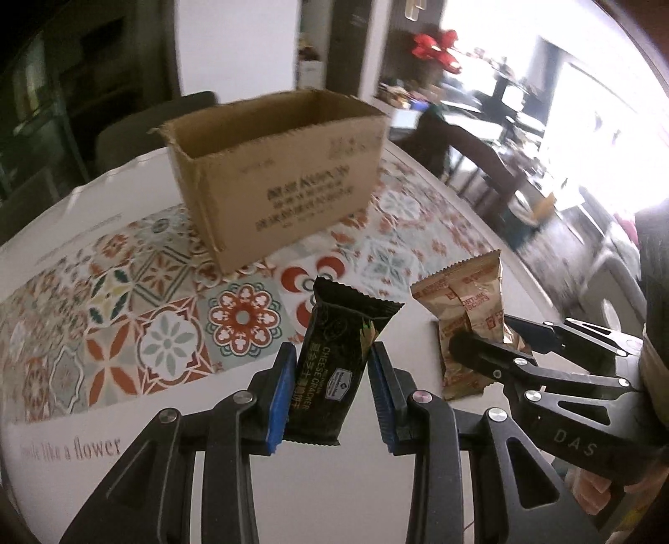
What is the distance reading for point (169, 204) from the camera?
1.143 feet

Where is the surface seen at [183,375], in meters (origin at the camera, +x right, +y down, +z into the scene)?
(-0.145, 0.088, 0.210)

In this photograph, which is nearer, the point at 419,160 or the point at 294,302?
the point at 294,302

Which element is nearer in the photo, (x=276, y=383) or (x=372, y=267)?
(x=276, y=383)

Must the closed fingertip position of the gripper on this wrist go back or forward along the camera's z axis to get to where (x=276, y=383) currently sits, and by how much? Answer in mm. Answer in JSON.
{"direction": "back", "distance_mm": 45}

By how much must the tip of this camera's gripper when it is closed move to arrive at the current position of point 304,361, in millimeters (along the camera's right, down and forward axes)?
(-12, 0, -19)

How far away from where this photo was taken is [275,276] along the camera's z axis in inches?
11.24

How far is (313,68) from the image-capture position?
97.09 inches

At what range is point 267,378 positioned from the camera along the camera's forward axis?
3.51 inches

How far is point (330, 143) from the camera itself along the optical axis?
0.225 metres

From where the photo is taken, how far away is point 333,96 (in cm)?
29.2

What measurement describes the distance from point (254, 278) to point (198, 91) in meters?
1.246

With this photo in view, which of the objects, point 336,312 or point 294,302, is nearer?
point 336,312

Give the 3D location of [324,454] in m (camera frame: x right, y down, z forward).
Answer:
(-0.006, 0.145, 0.186)

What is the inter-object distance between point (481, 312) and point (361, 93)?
2860mm

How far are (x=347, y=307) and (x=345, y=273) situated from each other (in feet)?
0.599

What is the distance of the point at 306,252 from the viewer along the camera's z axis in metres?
0.309

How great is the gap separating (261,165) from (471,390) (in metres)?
0.288

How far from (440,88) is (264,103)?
2.681m

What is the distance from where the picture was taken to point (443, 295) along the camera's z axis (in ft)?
0.522

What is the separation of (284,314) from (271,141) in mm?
167

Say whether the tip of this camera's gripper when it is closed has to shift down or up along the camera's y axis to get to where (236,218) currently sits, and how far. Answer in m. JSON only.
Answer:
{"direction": "up", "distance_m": 0.097}

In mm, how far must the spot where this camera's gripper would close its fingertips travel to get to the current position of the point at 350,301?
32

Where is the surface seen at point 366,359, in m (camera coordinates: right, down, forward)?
(0.016, 0.035, 0.115)

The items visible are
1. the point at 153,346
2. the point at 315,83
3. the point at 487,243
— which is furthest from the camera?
the point at 315,83

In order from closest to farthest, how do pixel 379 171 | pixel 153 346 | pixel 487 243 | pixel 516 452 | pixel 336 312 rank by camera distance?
pixel 516 452 < pixel 336 312 < pixel 153 346 < pixel 487 243 < pixel 379 171

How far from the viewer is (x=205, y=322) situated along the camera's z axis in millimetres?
245
